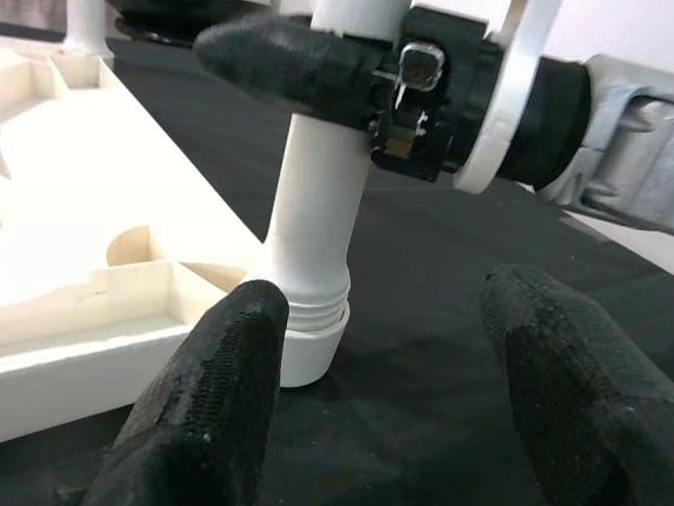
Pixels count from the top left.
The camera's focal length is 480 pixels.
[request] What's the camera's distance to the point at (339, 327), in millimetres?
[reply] 236mm
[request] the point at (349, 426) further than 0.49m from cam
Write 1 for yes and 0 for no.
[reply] 0
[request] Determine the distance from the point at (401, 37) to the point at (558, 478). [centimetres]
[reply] 12.5cm
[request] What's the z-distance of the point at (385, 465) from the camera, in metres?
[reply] 0.217m
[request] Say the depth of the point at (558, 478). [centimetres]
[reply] 6.5cm
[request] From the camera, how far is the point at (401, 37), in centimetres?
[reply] 14.2cm
